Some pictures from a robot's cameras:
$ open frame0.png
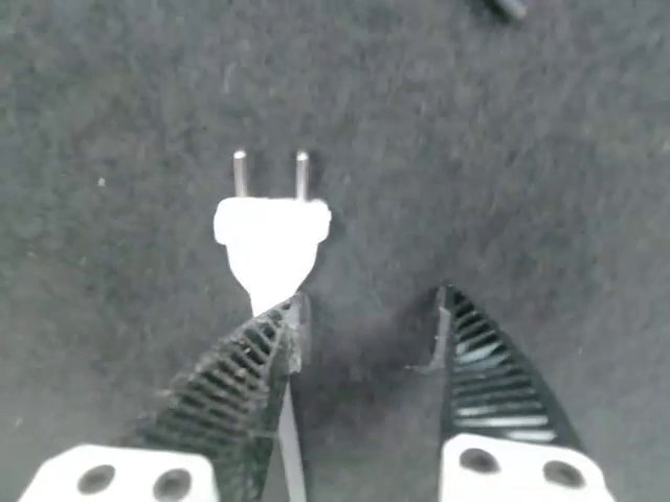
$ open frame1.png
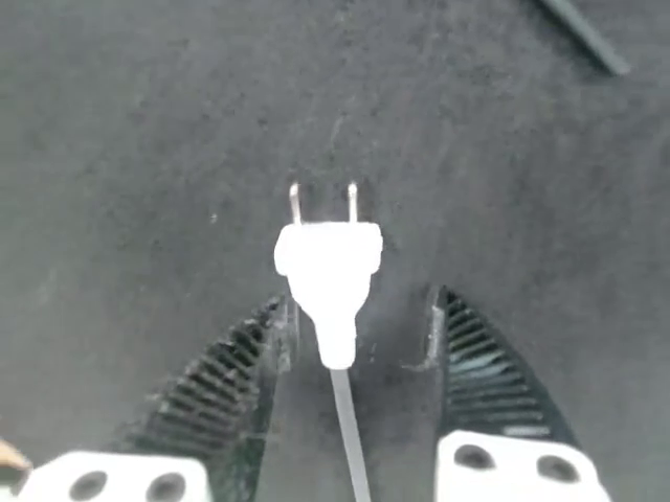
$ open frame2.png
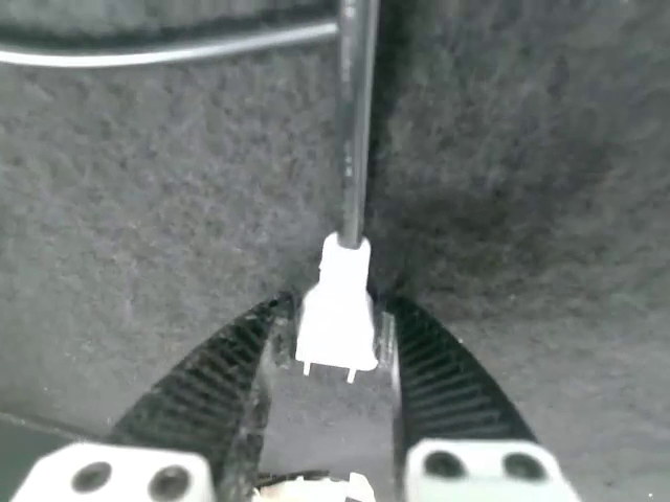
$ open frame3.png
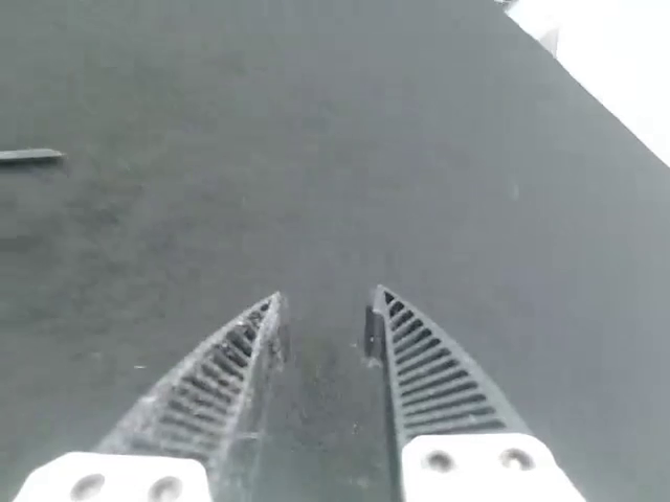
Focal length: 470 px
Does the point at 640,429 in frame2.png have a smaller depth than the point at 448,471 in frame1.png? No
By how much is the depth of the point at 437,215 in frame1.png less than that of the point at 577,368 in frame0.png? 2.3 centimetres
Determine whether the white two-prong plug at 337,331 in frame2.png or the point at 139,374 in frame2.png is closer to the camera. The white two-prong plug at 337,331 in frame2.png
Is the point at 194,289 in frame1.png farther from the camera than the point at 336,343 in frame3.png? No
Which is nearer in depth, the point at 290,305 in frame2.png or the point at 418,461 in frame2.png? The point at 418,461 in frame2.png
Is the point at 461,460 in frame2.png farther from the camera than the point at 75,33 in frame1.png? No
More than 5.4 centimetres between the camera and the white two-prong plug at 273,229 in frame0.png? Yes
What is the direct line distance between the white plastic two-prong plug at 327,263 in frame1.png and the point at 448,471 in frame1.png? 5.1 centimetres
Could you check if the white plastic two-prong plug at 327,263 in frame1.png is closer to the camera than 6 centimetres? No
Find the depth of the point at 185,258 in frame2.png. 11.1 centimetres
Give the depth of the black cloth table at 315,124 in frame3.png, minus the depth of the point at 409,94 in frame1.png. 15.1 centimetres
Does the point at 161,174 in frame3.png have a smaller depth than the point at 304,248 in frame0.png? No
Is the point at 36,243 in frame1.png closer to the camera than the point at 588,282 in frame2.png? No
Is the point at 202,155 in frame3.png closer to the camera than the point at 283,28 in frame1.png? No
